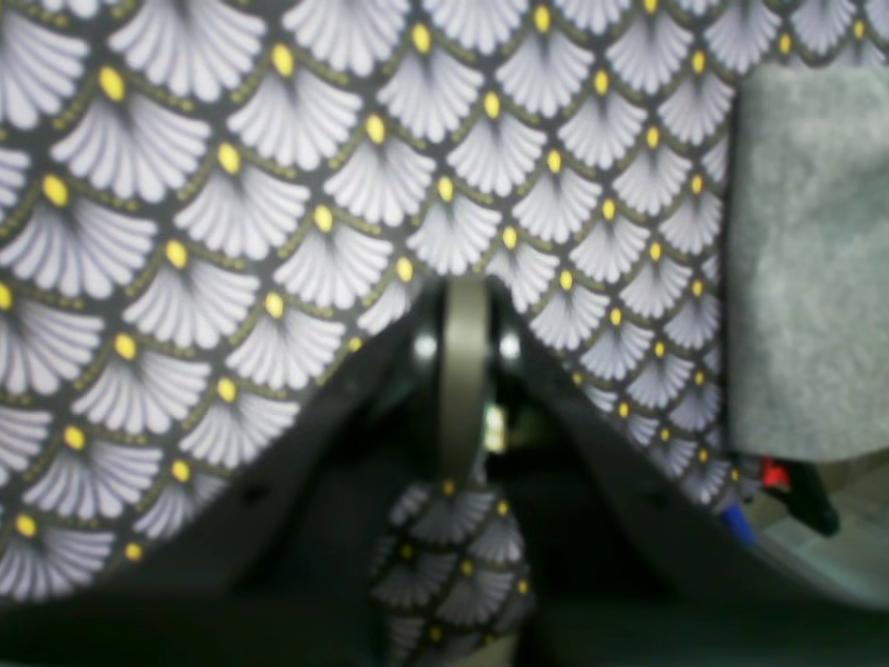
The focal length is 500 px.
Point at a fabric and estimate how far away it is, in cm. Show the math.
Location: (881, 246)
Edge pixels: (881, 69), (881, 448)
Size in pixels = 448 - 69 = 379 px
Physical size: about 14.8 cm
Distance from the camera = focal length * physical size / size in pixels = 500 * 14.8 / 379 = 19.5 cm
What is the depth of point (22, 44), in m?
0.110
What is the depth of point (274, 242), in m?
0.137
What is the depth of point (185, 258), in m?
0.132
